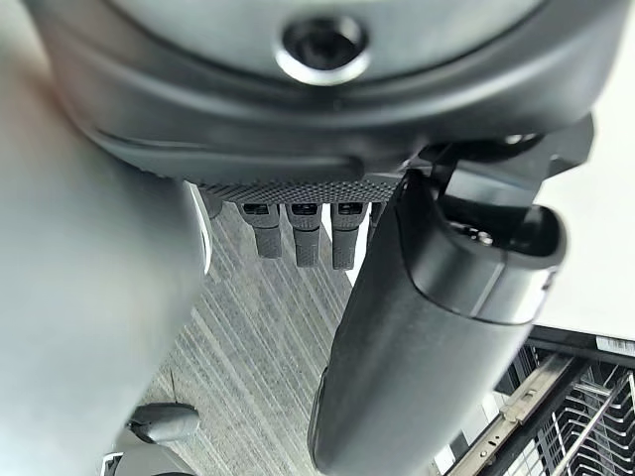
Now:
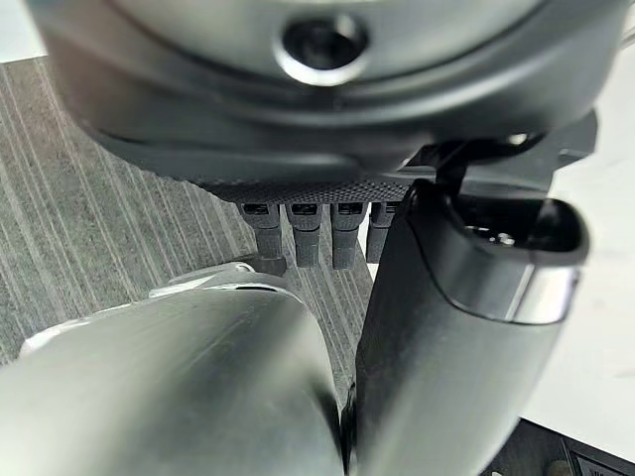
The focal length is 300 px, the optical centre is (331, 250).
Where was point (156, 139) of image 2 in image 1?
on the gripper
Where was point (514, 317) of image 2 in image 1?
moved
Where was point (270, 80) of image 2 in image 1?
on the gripper
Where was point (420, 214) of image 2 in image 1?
on the gripper
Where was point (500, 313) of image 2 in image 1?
moved
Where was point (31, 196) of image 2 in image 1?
out of view
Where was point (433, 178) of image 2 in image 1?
on the gripper
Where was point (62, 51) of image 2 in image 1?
on the gripper
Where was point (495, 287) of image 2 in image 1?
moved
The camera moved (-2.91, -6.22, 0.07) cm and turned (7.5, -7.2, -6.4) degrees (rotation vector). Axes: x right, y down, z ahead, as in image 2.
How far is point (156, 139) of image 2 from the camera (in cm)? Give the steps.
Same point in image 1: it moves with the camera, so can't triangulate
Estimated depth ≈ 5.7 cm
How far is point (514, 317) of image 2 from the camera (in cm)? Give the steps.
Same point in image 1: it moved, so can't triangulate
Estimated depth ≈ 5.0 cm
